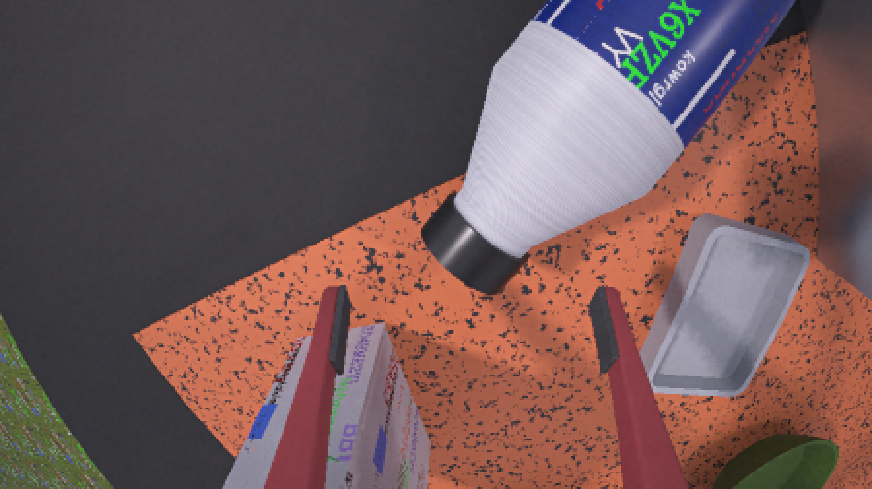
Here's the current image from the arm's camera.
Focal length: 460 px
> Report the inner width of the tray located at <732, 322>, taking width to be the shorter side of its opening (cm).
5.3
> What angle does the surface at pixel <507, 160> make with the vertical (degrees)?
47
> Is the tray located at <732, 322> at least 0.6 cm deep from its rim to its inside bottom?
Yes.
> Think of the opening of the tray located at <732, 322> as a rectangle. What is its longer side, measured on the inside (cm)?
7.0
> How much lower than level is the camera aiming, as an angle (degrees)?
67
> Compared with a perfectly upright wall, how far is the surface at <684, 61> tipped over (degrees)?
85
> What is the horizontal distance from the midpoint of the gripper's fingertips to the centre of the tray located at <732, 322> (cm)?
11.4
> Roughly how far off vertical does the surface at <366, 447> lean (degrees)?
0
